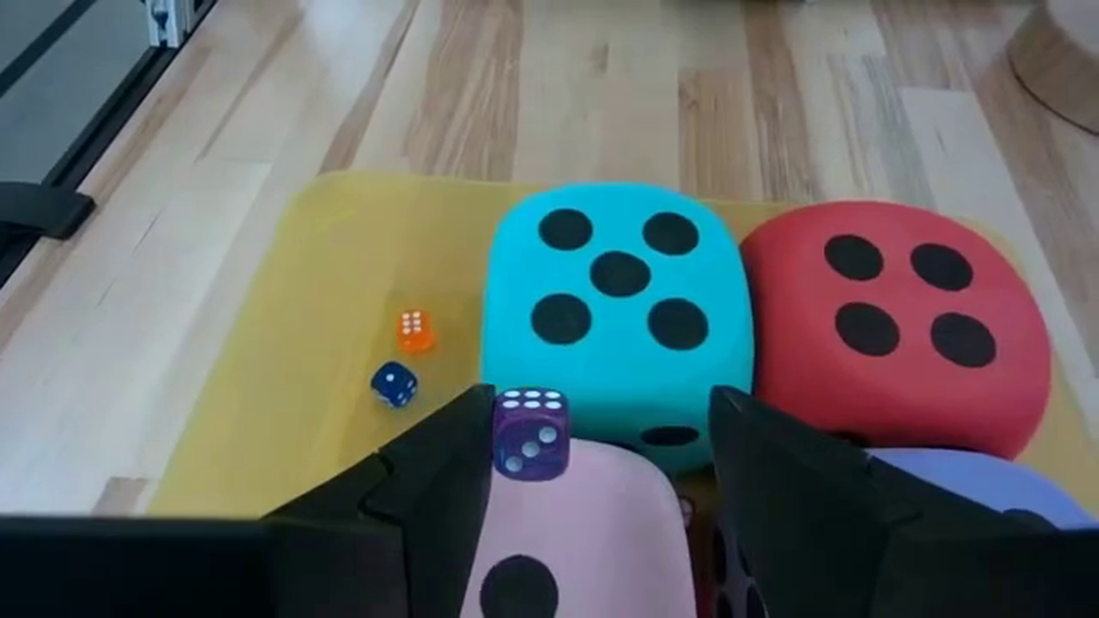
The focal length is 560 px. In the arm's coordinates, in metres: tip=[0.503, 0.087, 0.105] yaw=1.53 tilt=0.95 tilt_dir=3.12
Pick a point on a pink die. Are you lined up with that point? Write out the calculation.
Pink die: at (567, 541)
Spot straight below the gripper: (596, 462)
Error right in the image: about -0.007 m
Error up in the image: about -0.019 m
Image right, in the arm's axes = (cos(yaw), sin(yaw)) = (cos(1.53), sin(1.53)) = (0.041, 0.999)
Image up, in the arm's axes = (-sin(yaw), cos(yaw)) = (-0.999, 0.041)
Move = error right * image right + error up * image up = -0.007 * (0.041, 0.999) + (-0.019) * (-0.999, 0.041) = (0.019, -0.008) m
Target = tip + move = (0.503, 0.087) + (0.019, -0.008) = (0.522, 0.079) m
Length of the move = sqrt(0.019^2 + (-0.008)^2) = 0.021 m
Lined up (within 0.02 m)? 0.021 >= 0.02, so no
